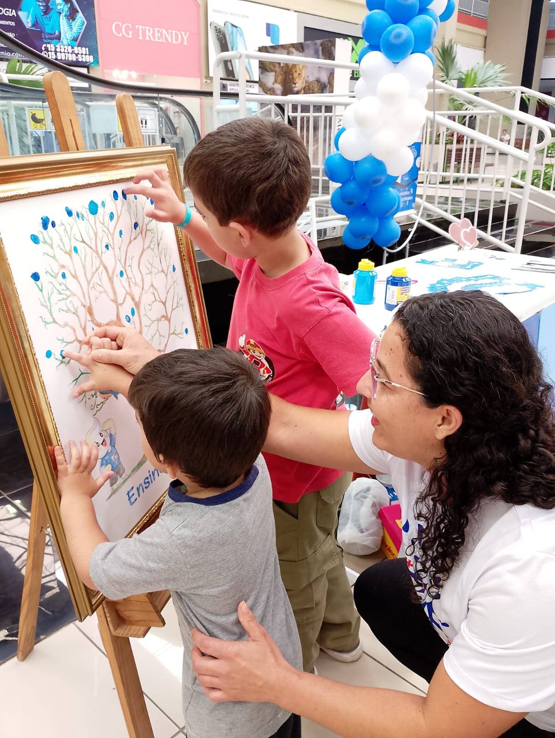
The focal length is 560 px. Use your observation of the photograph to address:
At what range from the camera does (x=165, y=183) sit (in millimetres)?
1241

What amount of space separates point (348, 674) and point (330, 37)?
423 inches

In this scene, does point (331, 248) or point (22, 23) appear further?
point (22, 23)

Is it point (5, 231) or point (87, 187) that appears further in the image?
point (87, 187)

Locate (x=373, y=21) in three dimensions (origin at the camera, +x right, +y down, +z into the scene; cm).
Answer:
(50, -180, 291)

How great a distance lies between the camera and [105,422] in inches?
41.9

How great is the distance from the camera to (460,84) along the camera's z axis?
10156 millimetres

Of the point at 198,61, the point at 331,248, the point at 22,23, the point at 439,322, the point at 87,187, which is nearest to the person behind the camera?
the point at 439,322

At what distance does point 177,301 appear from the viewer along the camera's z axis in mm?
1320

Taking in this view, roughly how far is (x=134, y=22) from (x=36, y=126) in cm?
508

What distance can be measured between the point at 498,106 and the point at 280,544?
4.17m

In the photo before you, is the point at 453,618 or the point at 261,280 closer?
the point at 453,618

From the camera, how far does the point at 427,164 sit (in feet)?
20.6

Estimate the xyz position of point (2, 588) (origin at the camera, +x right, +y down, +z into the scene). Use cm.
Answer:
(-92, 73, 187)

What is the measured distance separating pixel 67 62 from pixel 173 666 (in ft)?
23.9

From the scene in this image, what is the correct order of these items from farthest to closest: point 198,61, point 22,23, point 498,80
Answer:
point 498,80
point 198,61
point 22,23

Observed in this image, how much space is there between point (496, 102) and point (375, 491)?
12599mm

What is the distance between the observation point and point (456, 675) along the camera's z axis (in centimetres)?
78

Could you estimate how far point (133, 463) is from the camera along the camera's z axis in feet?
3.72

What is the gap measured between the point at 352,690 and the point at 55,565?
1.44 meters

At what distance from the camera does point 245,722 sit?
958mm

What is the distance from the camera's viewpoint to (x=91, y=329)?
105 centimetres

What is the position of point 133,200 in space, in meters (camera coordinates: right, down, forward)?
(-0.30, -0.35, 1.18)
